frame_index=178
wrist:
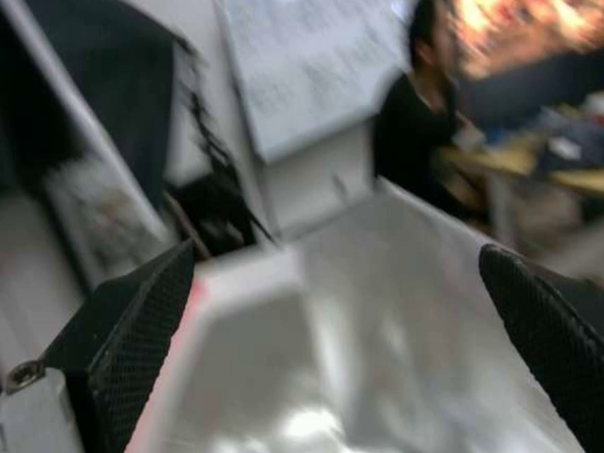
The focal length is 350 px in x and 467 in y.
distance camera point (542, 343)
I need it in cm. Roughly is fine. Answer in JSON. {"answer_cm": 9}
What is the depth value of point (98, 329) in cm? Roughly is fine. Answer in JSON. {"answer_cm": 8}
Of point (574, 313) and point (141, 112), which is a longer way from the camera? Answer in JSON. {"answer": "point (141, 112)"}
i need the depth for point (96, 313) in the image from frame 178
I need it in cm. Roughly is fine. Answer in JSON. {"answer_cm": 8}
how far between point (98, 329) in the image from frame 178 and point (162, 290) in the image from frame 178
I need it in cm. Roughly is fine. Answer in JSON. {"answer_cm": 2}
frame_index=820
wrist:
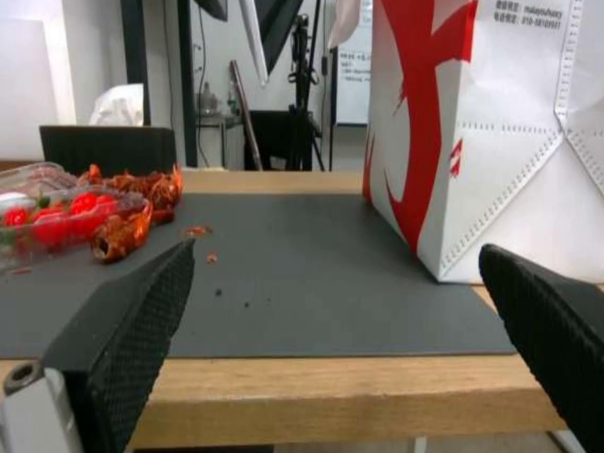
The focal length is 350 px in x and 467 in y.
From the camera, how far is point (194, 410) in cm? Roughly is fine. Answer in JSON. {"answer_cm": 17}
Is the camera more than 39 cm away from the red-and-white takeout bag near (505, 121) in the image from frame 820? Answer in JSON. {"answer": false}
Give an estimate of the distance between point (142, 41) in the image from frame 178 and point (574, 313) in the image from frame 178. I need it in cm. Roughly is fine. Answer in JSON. {"answer_cm": 127}
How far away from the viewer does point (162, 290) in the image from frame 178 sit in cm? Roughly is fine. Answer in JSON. {"answer_cm": 9}
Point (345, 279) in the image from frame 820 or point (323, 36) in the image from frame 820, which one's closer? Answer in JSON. {"answer": "point (345, 279) in the image from frame 820"}
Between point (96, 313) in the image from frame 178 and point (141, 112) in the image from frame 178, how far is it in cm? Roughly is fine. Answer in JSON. {"answer_cm": 114}
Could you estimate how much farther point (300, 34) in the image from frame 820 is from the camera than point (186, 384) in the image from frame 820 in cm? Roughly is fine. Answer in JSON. {"answer_cm": 191}
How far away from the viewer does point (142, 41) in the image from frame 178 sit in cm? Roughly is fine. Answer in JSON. {"answer_cm": 112}
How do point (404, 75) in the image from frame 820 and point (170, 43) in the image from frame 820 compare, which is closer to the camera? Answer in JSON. {"answer": "point (404, 75) in the image from frame 820"}
